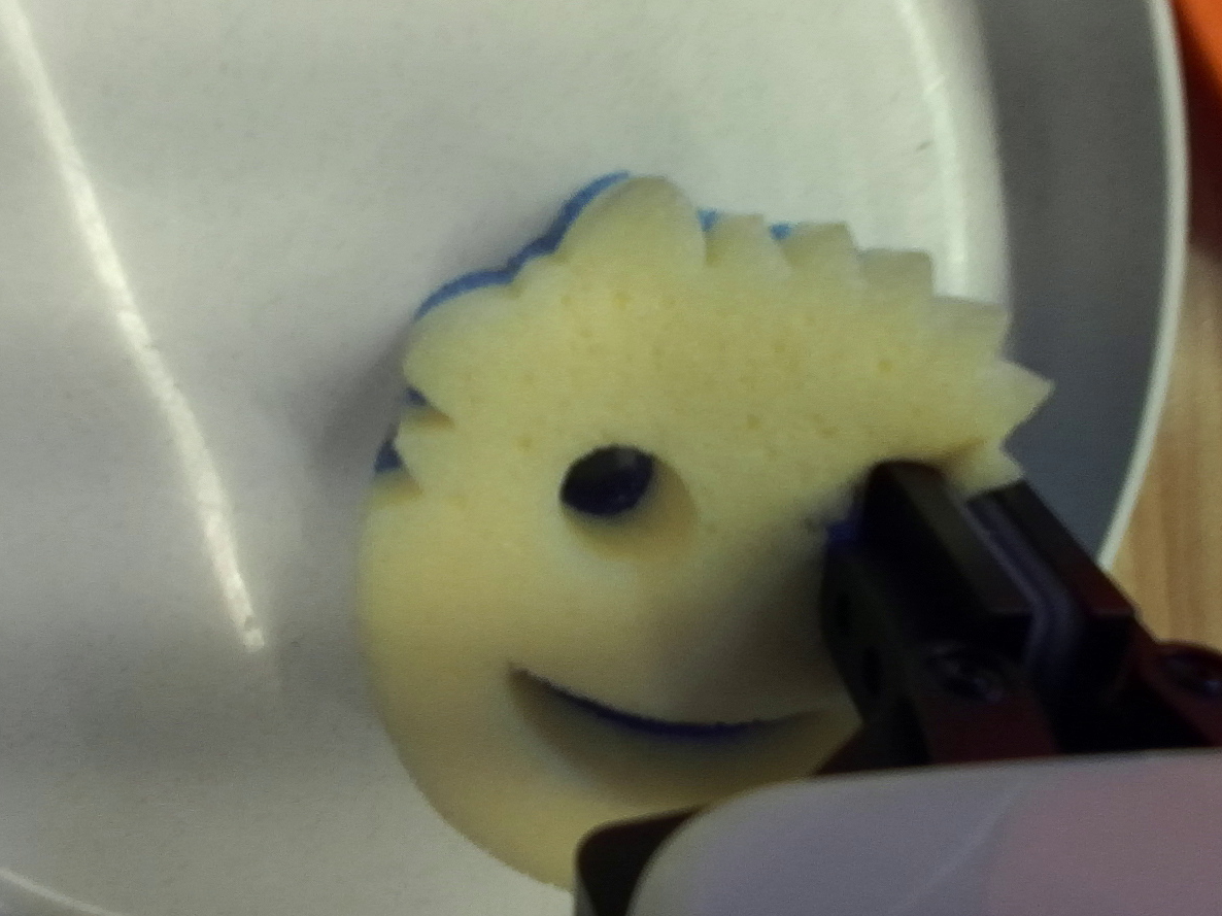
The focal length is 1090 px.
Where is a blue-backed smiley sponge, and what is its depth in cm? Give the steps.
Position in the image: (674, 377)
Endpoints: (443, 815), (827, 226)
Span in pixels = sqrt((827 - 443)**2 + (815 - 226)**2) = 703 px
Physical span ~ 10.0 cm
Distance = focal length * physical span / span in pixels = 1090 * 10.0 / 703 = 15.5 cm
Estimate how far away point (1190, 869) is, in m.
0.070
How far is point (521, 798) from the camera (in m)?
0.166
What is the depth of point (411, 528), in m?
0.150
